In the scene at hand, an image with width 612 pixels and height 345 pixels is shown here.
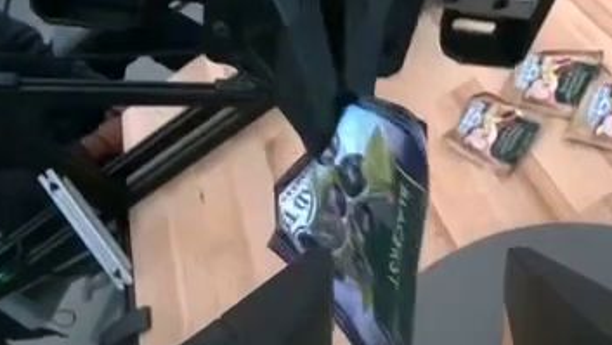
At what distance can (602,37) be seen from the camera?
46.5 cm

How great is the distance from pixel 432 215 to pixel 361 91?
0.349m

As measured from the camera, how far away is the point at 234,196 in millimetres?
625

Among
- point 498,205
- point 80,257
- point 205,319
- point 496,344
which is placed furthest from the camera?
point 80,257

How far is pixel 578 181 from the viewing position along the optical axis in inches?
16.36

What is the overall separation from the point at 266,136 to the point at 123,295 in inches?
9.27

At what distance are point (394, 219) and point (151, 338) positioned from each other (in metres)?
0.524

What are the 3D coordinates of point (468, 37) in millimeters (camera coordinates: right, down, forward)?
(67, -56, 225)

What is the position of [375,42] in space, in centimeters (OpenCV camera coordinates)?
(1.9, -3.5, 15.3)

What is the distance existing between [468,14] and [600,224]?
0.808ft

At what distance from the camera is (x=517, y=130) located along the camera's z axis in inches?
18.06

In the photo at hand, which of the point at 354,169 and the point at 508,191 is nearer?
the point at 354,169

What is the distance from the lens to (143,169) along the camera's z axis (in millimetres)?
719

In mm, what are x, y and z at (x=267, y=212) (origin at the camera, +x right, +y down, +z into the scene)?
(-37, 41, 585)

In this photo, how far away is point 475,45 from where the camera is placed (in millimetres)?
225

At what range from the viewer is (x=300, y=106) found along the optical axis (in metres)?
0.149

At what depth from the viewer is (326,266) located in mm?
94

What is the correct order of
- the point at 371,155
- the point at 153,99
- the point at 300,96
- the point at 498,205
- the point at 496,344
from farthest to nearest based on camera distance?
the point at 153,99
the point at 498,205
the point at 496,344
the point at 300,96
the point at 371,155

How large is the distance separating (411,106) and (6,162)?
42.6 centimetres

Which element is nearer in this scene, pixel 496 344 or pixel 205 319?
pixel 496 344

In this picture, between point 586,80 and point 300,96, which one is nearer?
point 300,96

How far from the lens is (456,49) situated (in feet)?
0.736

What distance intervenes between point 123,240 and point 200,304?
0.567ft
